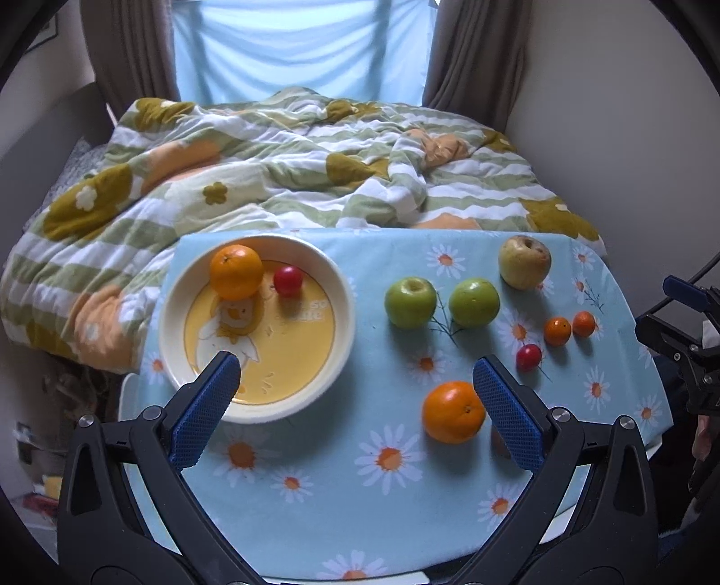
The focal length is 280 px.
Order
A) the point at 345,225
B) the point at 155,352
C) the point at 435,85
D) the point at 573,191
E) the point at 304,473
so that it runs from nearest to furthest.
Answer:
the point at 304,473, the point at 155,352, the point at 345,225, the point at 573,191, the point at 435,85

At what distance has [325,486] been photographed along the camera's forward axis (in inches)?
7.35

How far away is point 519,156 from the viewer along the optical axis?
87.7 cm

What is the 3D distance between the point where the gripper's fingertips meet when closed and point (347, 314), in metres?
0.123

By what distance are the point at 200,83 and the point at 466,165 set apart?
4.468 ft

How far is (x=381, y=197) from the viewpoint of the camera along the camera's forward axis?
1.850ft

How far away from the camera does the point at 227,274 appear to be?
0.245m

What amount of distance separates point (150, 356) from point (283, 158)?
624mm

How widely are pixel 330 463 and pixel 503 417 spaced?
182mm

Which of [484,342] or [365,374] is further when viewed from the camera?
[484,342]

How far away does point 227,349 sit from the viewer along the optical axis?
0.806 ft

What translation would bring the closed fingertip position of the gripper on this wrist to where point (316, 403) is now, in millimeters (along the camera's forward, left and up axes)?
(101, 38, -83)

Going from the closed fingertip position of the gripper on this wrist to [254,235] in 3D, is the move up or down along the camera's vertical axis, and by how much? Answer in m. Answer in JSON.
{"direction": "up", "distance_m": 0.079}

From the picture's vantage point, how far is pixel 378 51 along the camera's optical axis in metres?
1.054

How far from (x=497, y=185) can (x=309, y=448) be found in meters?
0.865

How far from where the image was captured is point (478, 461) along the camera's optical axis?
0.202m

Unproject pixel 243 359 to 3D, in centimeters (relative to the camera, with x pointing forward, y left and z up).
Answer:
(24.3, 11.1, -8.1)

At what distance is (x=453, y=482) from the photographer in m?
0.191

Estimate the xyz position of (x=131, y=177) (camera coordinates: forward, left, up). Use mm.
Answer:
(546, 637, 274)

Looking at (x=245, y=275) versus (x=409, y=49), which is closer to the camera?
(x=245, y=275)

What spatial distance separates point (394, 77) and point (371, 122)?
0.565 meters

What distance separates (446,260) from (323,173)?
460 millimetres

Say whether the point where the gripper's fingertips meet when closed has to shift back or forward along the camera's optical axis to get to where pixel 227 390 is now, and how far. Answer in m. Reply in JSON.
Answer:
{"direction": "back", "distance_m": 0.036}

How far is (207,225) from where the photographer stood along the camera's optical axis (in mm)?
599

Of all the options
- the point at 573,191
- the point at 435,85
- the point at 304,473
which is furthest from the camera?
the point at 435,85

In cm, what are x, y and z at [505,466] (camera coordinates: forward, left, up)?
(19.7, -14.6, -19.0)

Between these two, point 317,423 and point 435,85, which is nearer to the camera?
point 317,423
